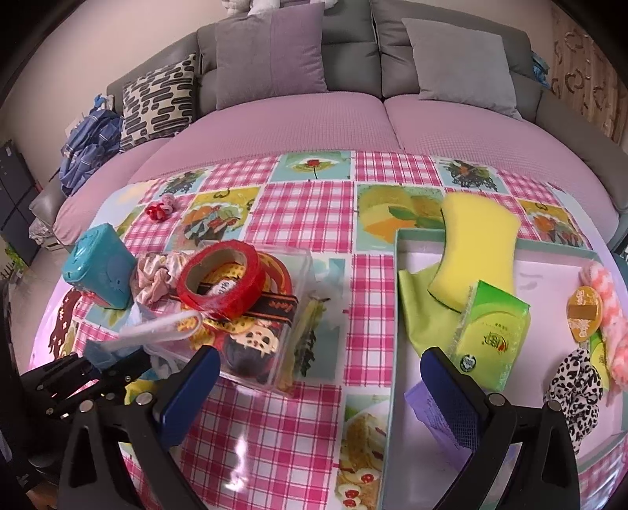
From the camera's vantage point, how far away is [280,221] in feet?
0.886

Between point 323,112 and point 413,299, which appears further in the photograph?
point 323,112

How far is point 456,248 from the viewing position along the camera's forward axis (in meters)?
0.157

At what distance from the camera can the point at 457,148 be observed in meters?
0.373

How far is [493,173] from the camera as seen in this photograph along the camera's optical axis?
29.0 centimetres

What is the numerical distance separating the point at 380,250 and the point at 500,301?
130 mm

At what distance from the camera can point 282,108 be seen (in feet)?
1.848

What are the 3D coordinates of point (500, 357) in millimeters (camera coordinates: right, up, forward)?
(113, -50, 112)

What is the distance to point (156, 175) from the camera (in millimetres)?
461

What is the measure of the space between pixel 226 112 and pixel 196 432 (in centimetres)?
88.2

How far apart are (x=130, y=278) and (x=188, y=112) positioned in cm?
89.3

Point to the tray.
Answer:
(526, 346)

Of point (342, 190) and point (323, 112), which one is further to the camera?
point (323, 112)

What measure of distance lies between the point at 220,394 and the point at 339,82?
37.12 inches

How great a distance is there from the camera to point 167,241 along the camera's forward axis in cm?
28.3

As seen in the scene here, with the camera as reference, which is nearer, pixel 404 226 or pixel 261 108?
pixel 404 226

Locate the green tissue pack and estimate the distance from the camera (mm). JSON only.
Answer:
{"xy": [490, 330], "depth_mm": 119}

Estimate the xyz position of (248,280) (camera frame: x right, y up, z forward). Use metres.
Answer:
(-0.039, -0.002, 0.132)

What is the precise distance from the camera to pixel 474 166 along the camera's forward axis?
0.994ft
